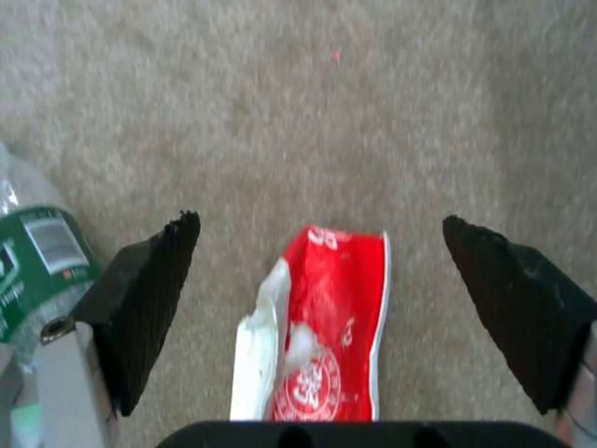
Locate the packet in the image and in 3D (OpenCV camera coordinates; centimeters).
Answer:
[330,329], at (2.0, 4.8, 18.5)

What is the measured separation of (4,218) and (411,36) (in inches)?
12.13

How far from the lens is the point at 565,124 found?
0.788 ft

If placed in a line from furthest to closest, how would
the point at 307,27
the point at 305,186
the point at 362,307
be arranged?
the point at 307,27 > the point at 305,186 > the point at 362,307

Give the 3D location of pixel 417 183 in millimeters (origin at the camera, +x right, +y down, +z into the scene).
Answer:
(92, -25, 234)

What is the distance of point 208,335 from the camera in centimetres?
21.4

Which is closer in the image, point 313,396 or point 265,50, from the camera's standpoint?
point 313,396

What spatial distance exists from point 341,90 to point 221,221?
128mm

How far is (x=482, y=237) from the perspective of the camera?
4.04 inches

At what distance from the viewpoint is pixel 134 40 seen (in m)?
0.273

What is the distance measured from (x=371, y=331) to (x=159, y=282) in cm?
14.4

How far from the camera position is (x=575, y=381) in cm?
7.2

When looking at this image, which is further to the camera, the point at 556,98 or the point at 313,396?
the point at 556,98

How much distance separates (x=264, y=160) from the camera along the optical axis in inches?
9.56

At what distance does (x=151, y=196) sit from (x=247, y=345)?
12.3 cm

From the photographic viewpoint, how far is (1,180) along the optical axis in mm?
219

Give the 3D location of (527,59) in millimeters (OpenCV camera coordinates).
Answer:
(194, -106, 255)

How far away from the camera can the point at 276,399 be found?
0.568 ft
